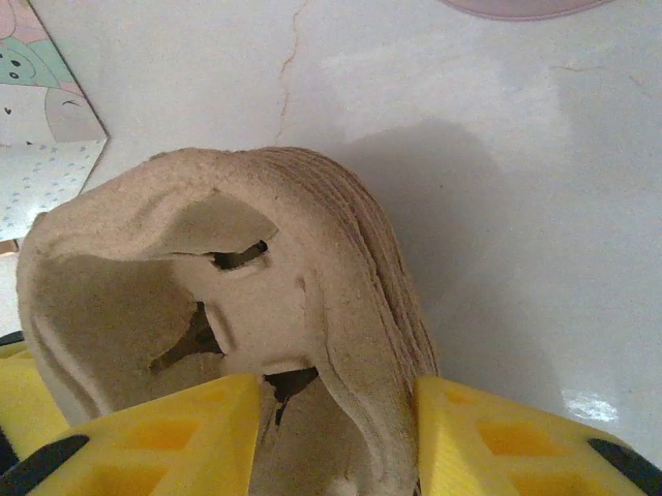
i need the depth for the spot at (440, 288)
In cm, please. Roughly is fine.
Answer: It's 15 cm away.
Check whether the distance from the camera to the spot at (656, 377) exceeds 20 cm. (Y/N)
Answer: N.
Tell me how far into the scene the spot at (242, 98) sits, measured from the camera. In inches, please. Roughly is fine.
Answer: The camera is 7 in from the spot at (242, 98).
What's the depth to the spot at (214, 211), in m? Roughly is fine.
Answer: Close to 0.09 m.
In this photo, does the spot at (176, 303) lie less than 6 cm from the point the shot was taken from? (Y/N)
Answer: N.
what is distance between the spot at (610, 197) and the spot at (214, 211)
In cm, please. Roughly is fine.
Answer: They're about 11 cm apart.
